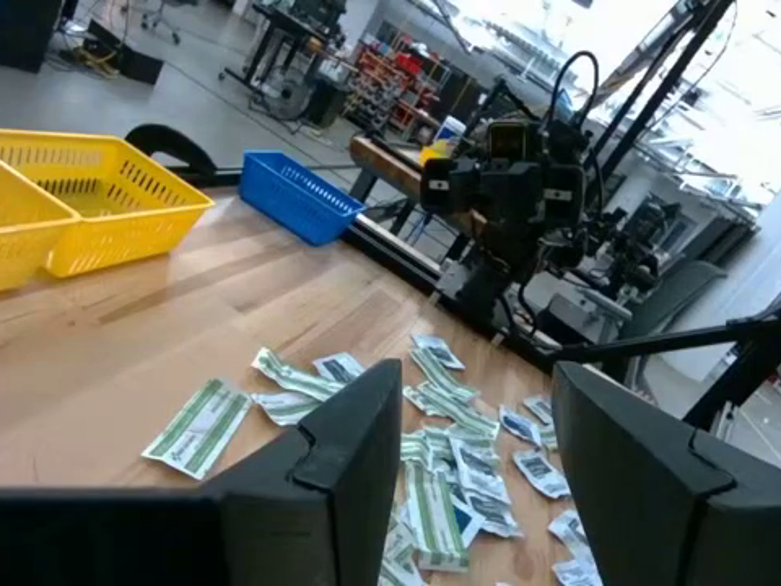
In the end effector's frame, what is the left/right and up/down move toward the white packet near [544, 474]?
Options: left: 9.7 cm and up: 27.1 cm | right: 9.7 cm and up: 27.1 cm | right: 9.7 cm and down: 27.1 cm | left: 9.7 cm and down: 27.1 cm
right: 9.7 cm and down: 27.1 cm
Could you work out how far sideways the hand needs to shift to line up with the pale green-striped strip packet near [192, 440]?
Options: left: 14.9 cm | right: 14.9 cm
left: 14.9 cm
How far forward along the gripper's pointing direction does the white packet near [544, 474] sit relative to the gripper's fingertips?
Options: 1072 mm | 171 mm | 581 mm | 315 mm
315 mm
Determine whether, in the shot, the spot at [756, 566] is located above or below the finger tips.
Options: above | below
below
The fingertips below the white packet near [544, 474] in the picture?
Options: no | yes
no
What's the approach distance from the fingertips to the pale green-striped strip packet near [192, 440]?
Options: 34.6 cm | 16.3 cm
16.3 cm
